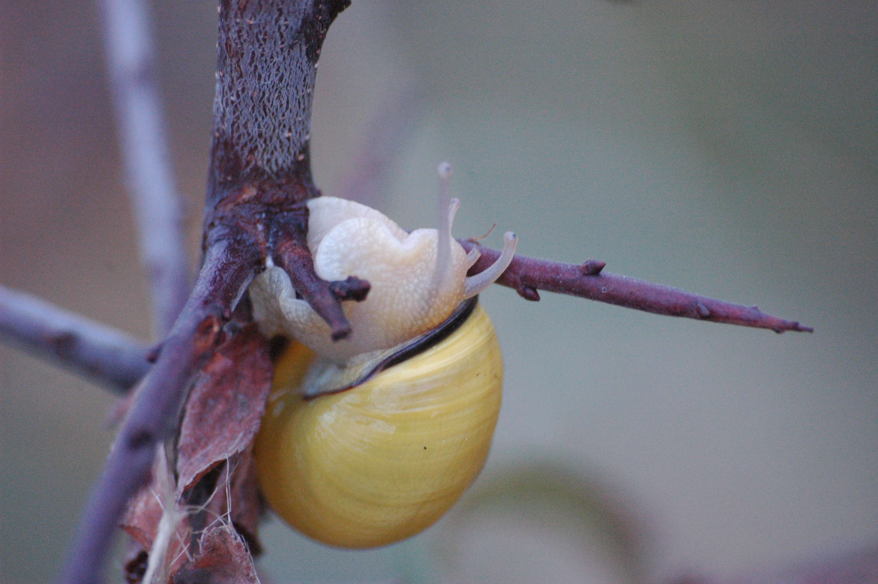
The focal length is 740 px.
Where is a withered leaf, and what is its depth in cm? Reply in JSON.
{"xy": [224, 405], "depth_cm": 6.3}
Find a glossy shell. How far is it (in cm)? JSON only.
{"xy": [383, 441], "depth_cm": 6.3}
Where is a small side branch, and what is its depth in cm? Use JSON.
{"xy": [623, 290], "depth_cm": 5.1}
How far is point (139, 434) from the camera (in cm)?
4.1
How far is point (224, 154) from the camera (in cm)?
5.8
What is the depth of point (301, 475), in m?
0.07
